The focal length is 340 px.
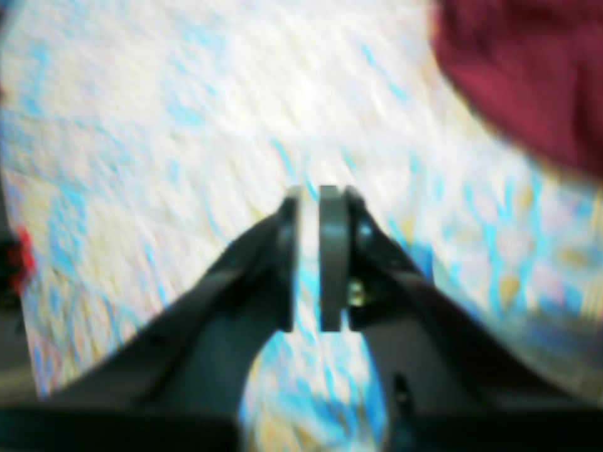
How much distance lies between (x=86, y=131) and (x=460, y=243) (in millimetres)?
450

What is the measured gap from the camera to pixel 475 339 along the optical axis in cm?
6.0

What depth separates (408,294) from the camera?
7.1 centimetres

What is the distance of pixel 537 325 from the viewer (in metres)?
0.145

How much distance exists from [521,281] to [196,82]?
29.3 cm

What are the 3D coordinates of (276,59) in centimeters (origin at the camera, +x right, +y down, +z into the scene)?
(-1.8, -12.4, 25.7)

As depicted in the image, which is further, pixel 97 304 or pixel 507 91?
pixel 97 304

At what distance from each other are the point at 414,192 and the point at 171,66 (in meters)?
0.273

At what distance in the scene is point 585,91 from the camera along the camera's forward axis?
14.1cm

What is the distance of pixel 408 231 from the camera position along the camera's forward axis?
185mm

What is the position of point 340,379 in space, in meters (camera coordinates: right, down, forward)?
(0.023, 0.091, 0.199)

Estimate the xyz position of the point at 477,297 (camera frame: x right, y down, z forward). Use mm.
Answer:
(86, 35, 161)

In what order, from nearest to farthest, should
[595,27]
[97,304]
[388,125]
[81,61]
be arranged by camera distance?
[595,27] → [388,125] → [97,304] → [81,61]

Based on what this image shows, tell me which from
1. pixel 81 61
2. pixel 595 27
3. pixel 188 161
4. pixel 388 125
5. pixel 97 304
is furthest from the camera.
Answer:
pixel 81 61

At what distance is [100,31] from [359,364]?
19.11 inches

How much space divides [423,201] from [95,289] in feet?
1.210

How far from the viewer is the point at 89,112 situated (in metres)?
0.431

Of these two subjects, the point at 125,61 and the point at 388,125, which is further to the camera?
the point at 125,61

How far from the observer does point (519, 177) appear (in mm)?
156

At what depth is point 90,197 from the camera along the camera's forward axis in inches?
16.20

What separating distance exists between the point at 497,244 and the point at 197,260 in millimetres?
220

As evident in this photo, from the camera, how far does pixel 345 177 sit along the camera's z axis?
0.211 metres

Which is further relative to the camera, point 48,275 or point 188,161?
point 48,275
